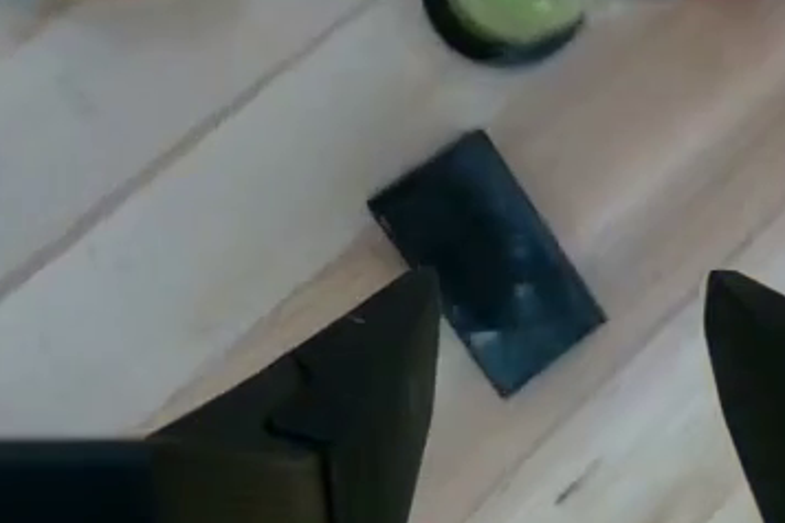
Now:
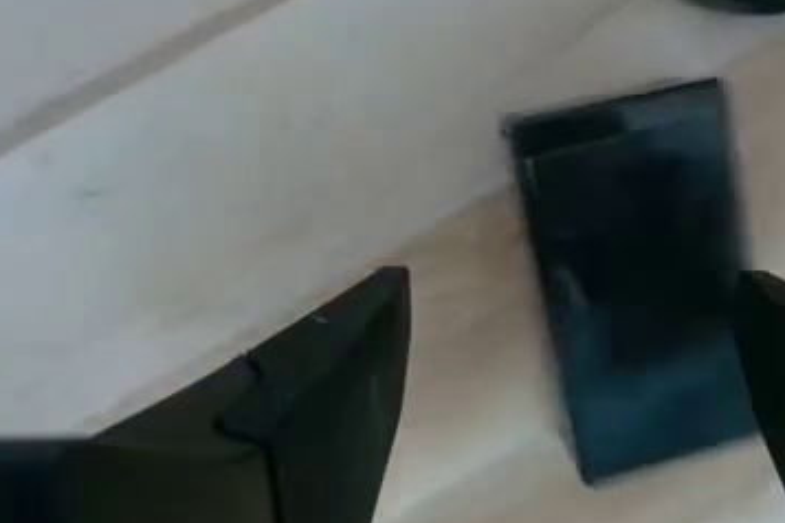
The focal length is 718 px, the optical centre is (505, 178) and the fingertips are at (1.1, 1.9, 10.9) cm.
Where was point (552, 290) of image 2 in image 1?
[433, 281]
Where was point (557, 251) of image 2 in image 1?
[423, 259]
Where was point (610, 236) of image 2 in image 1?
[452, 233]
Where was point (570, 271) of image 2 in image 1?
[435, 267]
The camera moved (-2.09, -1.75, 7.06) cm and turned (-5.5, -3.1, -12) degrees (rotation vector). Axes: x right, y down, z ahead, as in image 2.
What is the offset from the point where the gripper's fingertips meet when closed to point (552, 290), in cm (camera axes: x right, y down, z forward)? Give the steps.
Match in image 1: (433, 281)
Lens distortion: small
Without the rotation = (433, 281) rotated by (5.5, 3.1, 12) degrees = (460, 199)
Parallax in x = 460 − 552 = -92 px
Pixels from centre = 460 − 505 = -45 px
Depth = (focal length × move right − pixels from centre × move ahead) / parallax = (718 × (-2.09) − (-45) × 7.06) / (-92) = (-1500.62 − (-317.7)) / (-92) = -1182.92 / (-92) = 12.9 cm
Right of the camera = (x − centre x) × depth / focal length = (552 − 505) × 12.9 / 718 = 0.8 cm
Down from the camera = (y − centre y) × depth / focal length = (290 − 178) × 12.9 / 718 = 2.0 cm
Offset = (right, down, depth) − fingertips = (0.8, 2.0, 12.9) − (1.1, 1.9, 10.9) = (-0.3, 0.1, 2.0) cm
Between the fingers? no
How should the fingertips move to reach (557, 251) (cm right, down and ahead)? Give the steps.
Match in image 1: (423, 259)
Lens distortion: small
Without the rotation = (423, 259) rotated by (5.5, 3.1, 12) degrees = (455, 175)
Parallax in x = 455 − 557 = -102 px
Pixels from centre = 455 − 505 = -50 px
Depth = (focal length × move right − pixels from centre × move ahead) / parallax = (718 × (-2.09) − (-50) × 7.06) / (-102) = (-1500.62 − (-353)) / (-102) = -1147.62 / (-102) = 11.3 cm
Right of the camera = (x − centre x) × depth / focal length = (557 − 505) × 11.3 / 718 = 0.8 cm
Down from the camera = (y − centre y) × depth / focal length = (251 − 178) × 11.3 / 718 = 1.1 cm
Offset = (right, down, depth) − fingertips = (0.8, 1.1, 11.3) − (1.1, 1.9, 10.9) = (-0.3, -0.8, 0.4) cm
Between the fingers? maybe
